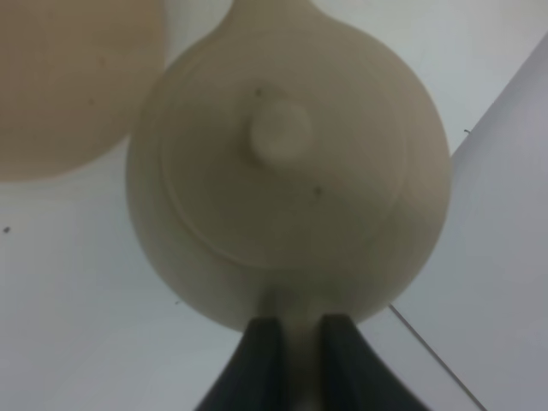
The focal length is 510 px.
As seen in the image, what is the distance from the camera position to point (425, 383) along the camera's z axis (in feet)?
1.538

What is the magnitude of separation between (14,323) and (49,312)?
0.061 feet

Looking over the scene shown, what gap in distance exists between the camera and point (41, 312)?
0.965 feet

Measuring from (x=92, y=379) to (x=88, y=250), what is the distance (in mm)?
130

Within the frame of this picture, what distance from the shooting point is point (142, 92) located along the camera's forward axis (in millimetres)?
228

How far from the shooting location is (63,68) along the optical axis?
0.205 m

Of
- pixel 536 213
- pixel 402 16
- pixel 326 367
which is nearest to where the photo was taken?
pixel 326 367

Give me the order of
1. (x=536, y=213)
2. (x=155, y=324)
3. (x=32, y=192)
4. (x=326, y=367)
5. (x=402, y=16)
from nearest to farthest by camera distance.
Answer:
(x=326, y=367) < (x=32, y=192) < (x=402, y=16) < (x=155, y=324) < (x=536, y=213)

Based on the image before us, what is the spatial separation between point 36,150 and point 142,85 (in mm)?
52

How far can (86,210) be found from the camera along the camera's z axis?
0.264 m

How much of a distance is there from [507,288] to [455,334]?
0.198ft

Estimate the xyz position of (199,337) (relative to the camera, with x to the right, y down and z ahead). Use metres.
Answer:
(-0.058, 0.103, 0.414)

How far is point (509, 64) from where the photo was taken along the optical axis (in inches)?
16.31

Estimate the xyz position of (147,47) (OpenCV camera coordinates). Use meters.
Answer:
(-0.052, -0.067, 0.216)

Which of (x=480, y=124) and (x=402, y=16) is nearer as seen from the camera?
(x=402, y=16)

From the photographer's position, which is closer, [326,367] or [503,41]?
[326,367]

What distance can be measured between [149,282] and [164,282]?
0.042 feet

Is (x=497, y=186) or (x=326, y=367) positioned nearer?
(x=326, y=367)

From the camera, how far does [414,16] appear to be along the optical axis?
0.310 meters

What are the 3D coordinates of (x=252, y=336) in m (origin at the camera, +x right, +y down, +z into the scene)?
(-0.004, 0.026, 0.103)

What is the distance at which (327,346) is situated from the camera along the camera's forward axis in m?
0.101

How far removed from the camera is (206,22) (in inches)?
9.07

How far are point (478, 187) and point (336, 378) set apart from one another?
402 mm
